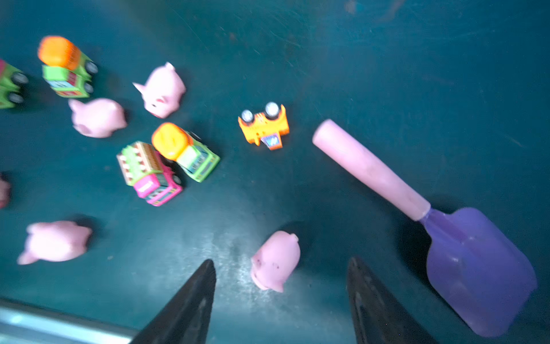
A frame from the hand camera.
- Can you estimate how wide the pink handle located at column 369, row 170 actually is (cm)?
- 2.2 cm
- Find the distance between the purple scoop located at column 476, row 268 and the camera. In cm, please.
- 14.0 cm
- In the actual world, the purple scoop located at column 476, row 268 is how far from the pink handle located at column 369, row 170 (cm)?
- 9.8 cm
